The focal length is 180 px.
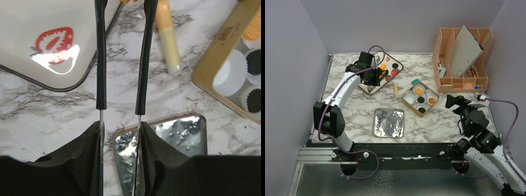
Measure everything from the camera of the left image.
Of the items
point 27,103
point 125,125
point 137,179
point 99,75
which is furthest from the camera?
point 137,179

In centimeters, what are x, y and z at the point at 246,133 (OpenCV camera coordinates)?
(25.7, 7.9, 38.3)

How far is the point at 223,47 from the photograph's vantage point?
273mm

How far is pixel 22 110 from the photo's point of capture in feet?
0.891

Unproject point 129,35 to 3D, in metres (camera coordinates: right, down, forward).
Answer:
(-0.001, -0.097, 0.276)

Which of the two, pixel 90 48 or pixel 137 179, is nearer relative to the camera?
pixel 90 48

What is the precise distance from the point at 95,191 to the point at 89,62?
0.190 meters

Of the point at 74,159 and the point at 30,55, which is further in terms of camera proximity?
the point at 30,55

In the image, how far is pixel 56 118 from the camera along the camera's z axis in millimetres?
287

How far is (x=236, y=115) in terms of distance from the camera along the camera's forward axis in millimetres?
362

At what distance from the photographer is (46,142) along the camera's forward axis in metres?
0.294

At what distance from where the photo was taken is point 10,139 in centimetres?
28.0

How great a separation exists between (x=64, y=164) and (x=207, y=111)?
335 millimetres

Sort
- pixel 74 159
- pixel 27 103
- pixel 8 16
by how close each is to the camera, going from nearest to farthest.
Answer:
pixel 74 159
pixel 8 16
pixel 27 103

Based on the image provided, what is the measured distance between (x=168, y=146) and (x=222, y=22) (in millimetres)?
295

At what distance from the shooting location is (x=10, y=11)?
232 millimetres

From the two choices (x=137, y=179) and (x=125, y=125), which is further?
(x=137, y=179)

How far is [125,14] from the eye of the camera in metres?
0.266

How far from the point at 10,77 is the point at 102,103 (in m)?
0.212

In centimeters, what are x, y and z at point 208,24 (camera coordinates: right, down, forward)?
(13.2, -12.3, 29.7)

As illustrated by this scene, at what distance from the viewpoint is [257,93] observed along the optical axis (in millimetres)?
343

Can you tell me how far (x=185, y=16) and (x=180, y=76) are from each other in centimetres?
9.8

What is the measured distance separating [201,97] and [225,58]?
0.095 m
